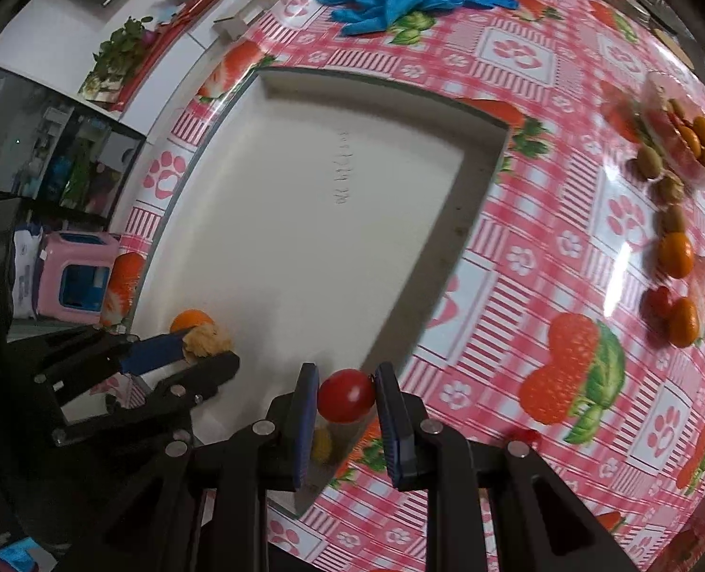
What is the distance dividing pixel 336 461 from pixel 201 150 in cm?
25.5

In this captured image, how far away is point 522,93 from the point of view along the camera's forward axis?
0.17 meters

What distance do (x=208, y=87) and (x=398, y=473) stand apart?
0.32 m

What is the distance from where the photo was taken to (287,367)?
0.20 meters

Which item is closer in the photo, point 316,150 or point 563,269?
point 563,269

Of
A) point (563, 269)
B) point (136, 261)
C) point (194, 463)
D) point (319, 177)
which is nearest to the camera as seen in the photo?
point (194, 463)

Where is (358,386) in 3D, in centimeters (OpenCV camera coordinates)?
(0.3, 4.1, 11.4)

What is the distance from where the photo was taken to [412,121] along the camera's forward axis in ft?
0.61

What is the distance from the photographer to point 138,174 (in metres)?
1.07

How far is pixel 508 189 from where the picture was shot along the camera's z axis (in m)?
0.17

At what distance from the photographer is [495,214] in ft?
0.56

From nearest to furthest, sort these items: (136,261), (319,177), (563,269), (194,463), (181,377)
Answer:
(194,463) < (181,377) < (563,269) < (319,177) < (136,261)

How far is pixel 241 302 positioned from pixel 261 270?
3.0cm

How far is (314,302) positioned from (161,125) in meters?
1.50

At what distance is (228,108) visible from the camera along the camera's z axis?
0.649 ft

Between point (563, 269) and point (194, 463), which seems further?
point (563, 269)

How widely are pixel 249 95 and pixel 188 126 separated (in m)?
0.07

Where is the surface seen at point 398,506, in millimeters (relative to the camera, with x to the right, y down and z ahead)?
(36, 162, 167)

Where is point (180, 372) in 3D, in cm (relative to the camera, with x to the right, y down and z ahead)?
(-8.4, 4.2, 12.0)

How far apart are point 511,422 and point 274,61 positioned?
0.38 meters

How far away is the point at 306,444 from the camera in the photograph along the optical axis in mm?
77

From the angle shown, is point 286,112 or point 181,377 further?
point 286,112

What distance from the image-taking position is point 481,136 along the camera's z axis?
16.3 centimetres
